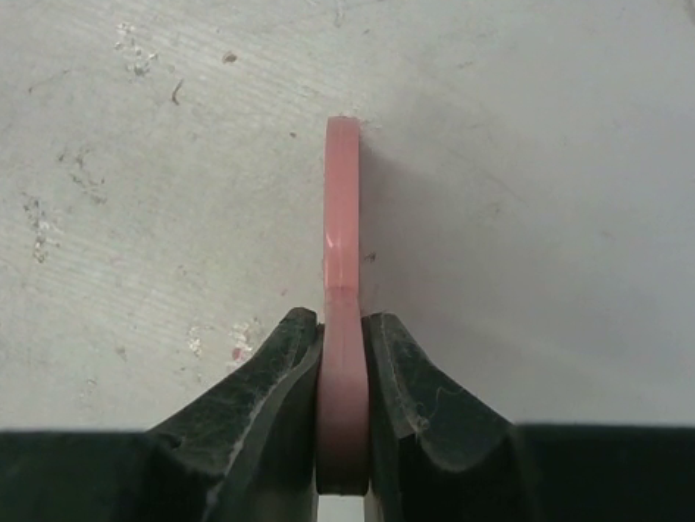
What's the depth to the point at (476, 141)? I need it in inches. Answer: about 10.9 inches
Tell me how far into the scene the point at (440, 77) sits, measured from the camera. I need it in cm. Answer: about 27.5 centimetres
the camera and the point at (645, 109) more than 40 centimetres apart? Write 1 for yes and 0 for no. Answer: 0
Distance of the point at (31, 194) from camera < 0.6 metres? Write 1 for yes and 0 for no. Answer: 1
